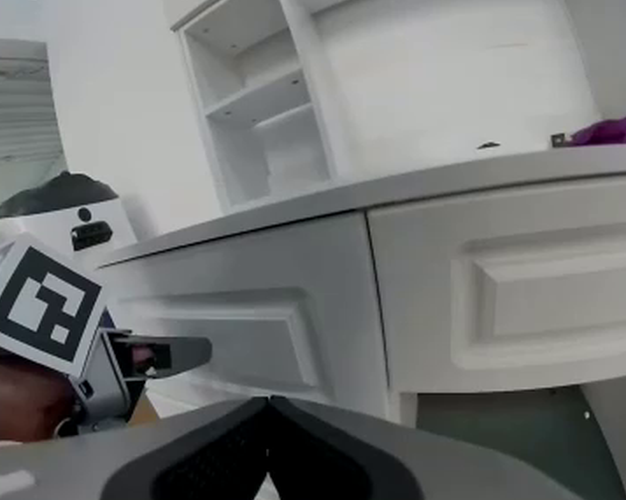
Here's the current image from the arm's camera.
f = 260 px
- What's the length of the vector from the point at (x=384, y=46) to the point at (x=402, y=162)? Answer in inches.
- roughly 12.2 in
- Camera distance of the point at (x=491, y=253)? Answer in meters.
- roughly 0.143 m
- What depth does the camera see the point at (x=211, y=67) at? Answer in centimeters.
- roughly 59.9 cm
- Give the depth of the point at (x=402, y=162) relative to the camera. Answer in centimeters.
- roughly 67.7 cm
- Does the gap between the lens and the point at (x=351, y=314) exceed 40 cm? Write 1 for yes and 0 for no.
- 0
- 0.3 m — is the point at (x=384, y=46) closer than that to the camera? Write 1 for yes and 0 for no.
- 0
